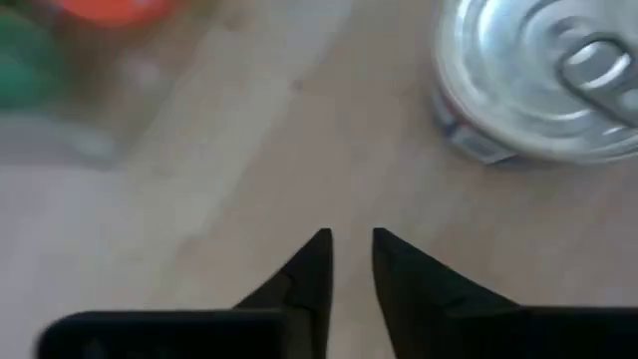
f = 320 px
Prompt: Tell me the depth offset from the spot at pixel x=398, y=147 to the spot at pixel x=43, y=25.
Response: 4.5 cm, approximately.

